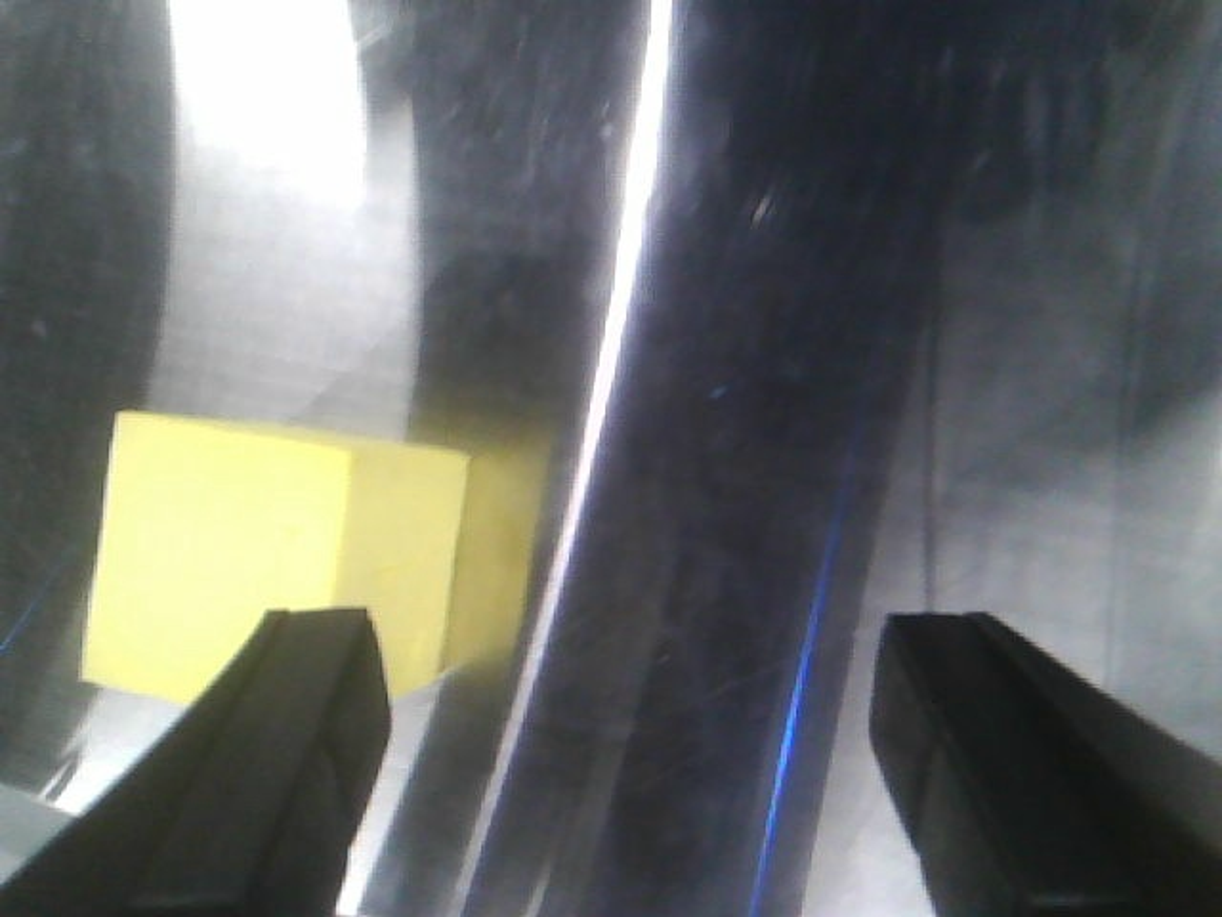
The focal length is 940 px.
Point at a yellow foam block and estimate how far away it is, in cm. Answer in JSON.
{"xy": [231, 520], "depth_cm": 19.2}
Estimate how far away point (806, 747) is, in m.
0.22
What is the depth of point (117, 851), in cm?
7.0
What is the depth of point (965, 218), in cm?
22.1
